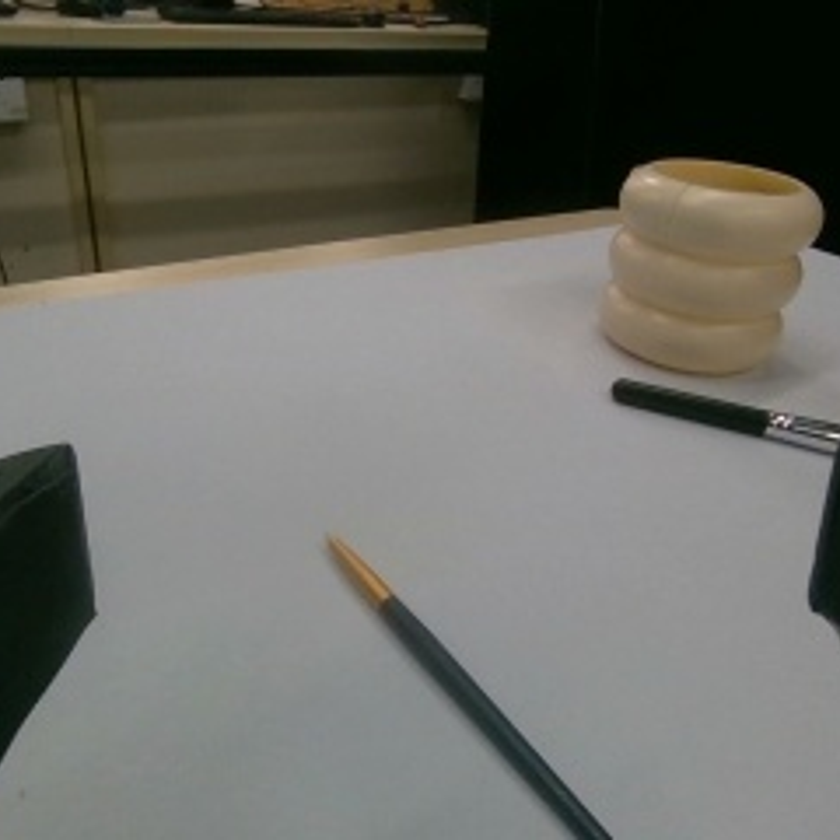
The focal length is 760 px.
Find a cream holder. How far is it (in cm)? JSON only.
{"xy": [722, 218], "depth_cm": 37.3}
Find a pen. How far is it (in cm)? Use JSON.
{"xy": [418, 638], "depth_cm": 23.5}
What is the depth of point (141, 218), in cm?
156.1
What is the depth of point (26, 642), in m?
0.08
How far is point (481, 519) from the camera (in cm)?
29.5
